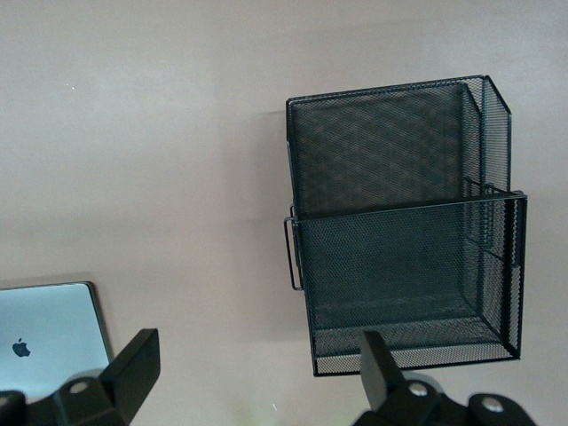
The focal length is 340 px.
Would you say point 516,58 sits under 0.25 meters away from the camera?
No.
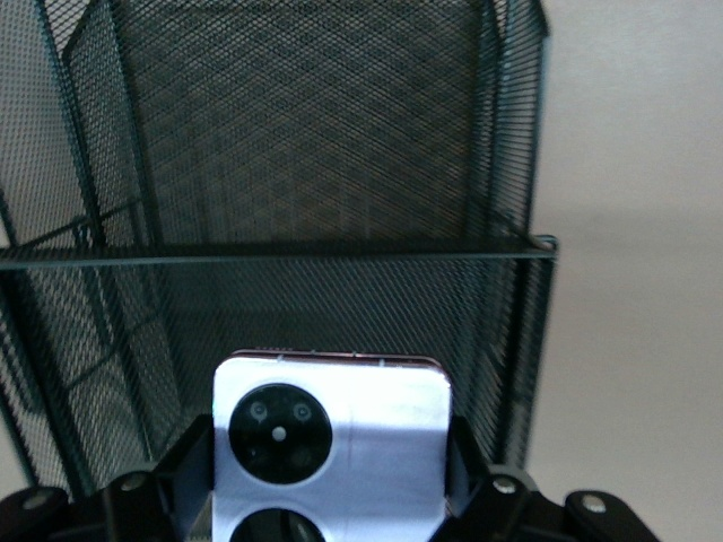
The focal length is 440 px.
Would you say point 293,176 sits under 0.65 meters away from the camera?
Yes.
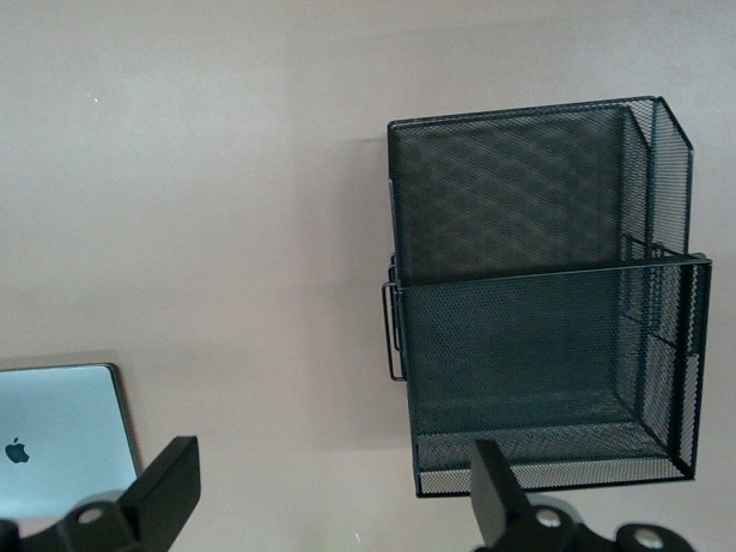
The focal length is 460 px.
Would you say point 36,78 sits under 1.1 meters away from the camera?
Yes.
